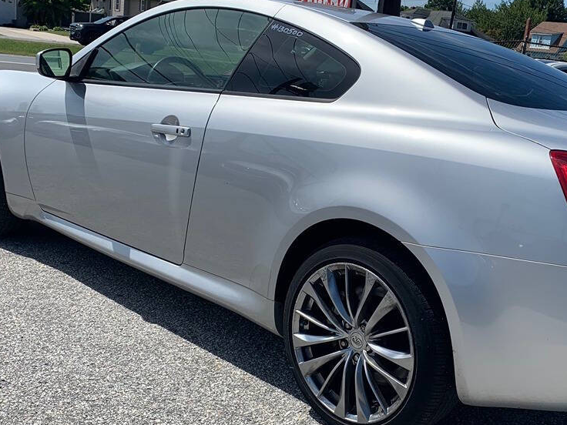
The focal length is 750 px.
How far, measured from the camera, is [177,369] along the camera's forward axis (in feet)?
10.9

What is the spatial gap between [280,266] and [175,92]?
1067 mm

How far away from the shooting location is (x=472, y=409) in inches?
124

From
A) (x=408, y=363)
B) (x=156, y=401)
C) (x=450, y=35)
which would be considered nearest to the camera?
(x=408, y=363)

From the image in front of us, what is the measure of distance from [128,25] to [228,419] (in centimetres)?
216

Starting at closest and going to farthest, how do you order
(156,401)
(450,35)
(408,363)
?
(408,363) → (156,401) → (450,35)

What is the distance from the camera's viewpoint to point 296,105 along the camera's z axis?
3.04m

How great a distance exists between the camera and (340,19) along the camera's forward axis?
126 inches

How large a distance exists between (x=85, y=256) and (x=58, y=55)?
1238mm

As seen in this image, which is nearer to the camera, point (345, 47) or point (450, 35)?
point (345, 47)

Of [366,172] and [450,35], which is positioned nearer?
[366,172]

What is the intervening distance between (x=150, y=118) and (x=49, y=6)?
85649mm

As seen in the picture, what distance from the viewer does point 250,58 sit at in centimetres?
335

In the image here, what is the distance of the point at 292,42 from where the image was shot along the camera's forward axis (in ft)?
10.6

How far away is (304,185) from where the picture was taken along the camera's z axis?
112 inches

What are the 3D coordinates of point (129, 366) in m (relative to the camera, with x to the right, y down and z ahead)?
(-0.67, 0.67, 3.33)

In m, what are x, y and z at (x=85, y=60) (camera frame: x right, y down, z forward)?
(-1.04, -0.80, 4.19)

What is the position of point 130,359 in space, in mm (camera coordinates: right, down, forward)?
(-674, 656, 3397)

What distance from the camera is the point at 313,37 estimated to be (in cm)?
316

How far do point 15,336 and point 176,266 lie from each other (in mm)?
801

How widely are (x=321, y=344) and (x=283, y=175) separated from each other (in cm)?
67

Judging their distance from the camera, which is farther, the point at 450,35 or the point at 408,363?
the point at 450,35

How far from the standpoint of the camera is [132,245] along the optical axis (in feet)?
12.4
